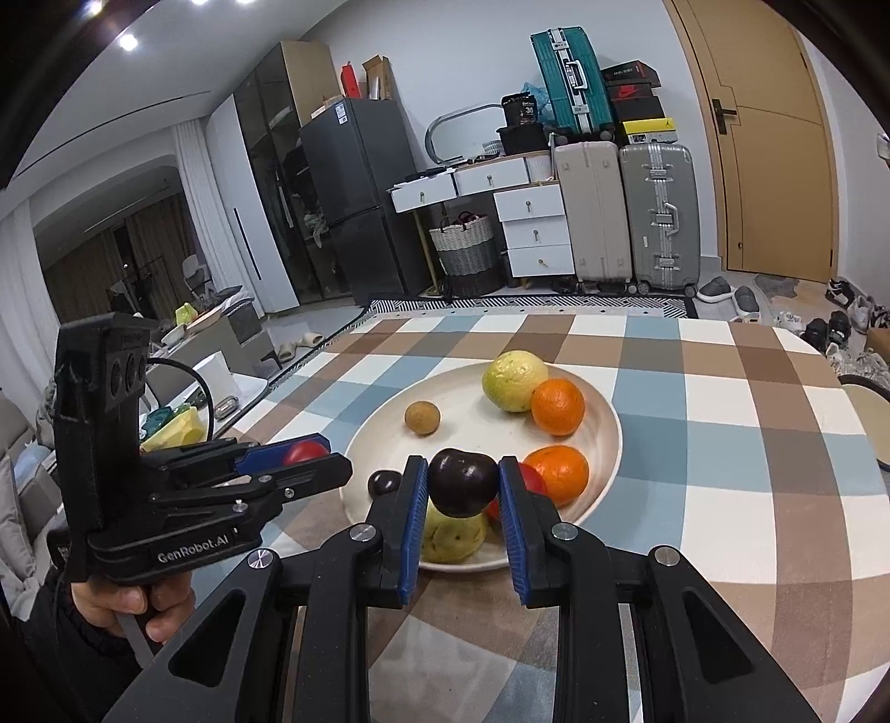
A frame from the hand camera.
[request] I'm wondering how far the orange @ (558, 406) is from the plum @ (463, 482).
[reply] 12.9 cm
[request] which one is more distant the orange or the plum
[reply] The orange
[request] What would you say the width of the orange is?
[reply] 3.9 cm
